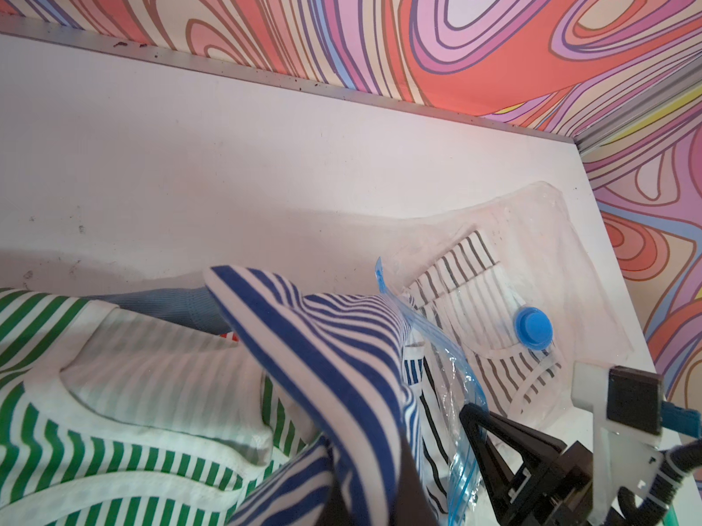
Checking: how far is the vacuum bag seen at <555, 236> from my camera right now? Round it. Estimated at 0.46 meters.
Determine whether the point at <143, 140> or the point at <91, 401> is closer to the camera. The point at <91, 401>.
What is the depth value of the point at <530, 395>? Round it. Somewhere near 0.37 meters.
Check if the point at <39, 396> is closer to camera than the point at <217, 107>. Yes.
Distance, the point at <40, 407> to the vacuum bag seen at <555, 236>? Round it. 0.59 meters or so.
